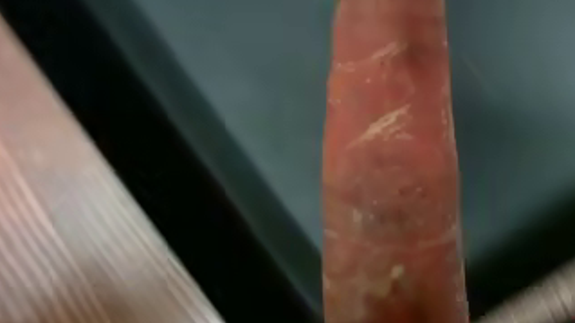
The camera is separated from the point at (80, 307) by 286 millimeters.
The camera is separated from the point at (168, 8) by 248 millimeters.
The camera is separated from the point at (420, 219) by 79 millimeters.
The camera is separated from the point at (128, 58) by 256 millimeters.
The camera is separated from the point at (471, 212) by 222 millimeters.
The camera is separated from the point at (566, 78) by 203 millimeters.
